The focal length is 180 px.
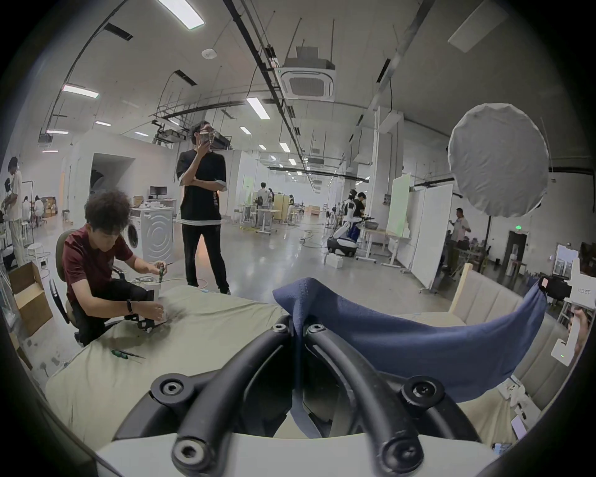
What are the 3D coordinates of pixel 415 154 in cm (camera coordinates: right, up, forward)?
(470.6, 340.6, 559.1)

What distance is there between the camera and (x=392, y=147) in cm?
511.4

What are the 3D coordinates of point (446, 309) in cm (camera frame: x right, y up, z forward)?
(211.6, -99.8, 181.0)

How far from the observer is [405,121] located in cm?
510.1

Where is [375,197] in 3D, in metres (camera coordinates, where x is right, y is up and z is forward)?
(2.583, 1.397, 5.470)

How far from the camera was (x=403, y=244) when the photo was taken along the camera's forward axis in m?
3.723

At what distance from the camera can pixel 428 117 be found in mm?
4332

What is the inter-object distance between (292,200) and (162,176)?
550.8cm

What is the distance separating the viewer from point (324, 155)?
304.41 inches

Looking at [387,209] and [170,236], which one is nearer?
[170,236]

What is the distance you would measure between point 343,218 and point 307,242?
4.370ft

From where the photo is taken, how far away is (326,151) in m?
7.604

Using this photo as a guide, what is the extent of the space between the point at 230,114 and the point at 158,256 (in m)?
6.718

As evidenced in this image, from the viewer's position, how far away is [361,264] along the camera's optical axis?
3539mm

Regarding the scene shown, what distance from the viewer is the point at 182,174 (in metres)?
1.167

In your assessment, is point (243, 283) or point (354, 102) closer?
point (243, 283)

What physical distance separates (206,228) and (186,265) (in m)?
0.411

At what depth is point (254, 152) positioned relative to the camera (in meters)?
7.144

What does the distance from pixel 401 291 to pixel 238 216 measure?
612.0 centimetres

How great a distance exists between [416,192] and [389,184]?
224.6cm

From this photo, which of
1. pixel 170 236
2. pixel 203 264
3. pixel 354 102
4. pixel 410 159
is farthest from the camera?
pixel 410 159

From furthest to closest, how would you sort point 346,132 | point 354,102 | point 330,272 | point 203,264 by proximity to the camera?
point 346,132, point 354,102, point 330,272, point 203,264

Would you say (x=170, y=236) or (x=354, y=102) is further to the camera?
(x=354, y=102)
